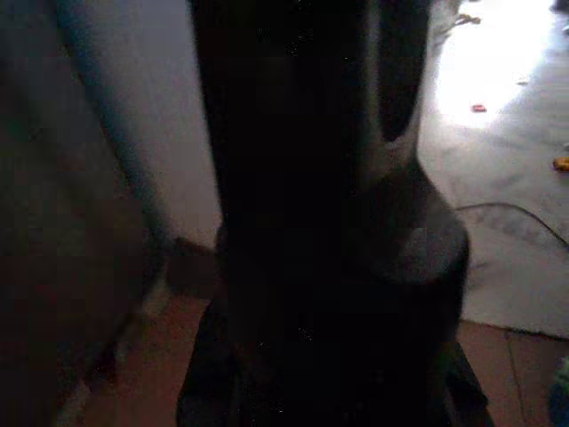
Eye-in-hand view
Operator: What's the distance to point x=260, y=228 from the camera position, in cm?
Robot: 6.7cm
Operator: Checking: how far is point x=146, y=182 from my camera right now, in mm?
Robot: 884mm
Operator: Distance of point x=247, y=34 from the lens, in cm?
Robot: 8.4cm
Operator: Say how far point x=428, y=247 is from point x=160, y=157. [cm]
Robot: 83.0cm
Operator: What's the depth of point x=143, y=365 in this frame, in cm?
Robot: 83.0cm
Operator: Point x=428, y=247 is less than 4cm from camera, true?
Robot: no
